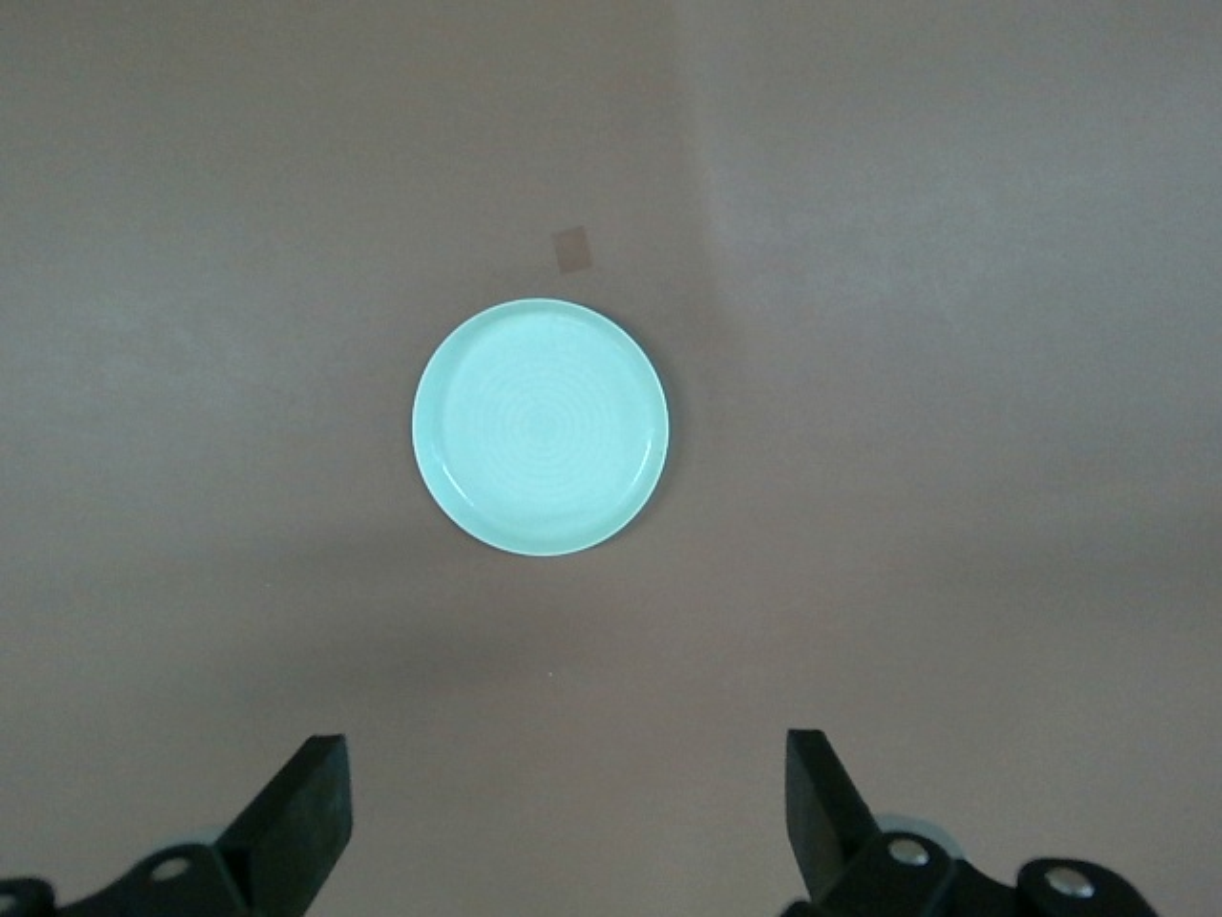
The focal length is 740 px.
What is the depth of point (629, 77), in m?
0.517
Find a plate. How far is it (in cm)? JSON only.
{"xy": [541, 425], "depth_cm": 54.8}
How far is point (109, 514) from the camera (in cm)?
56.9
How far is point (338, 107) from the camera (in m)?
0.526
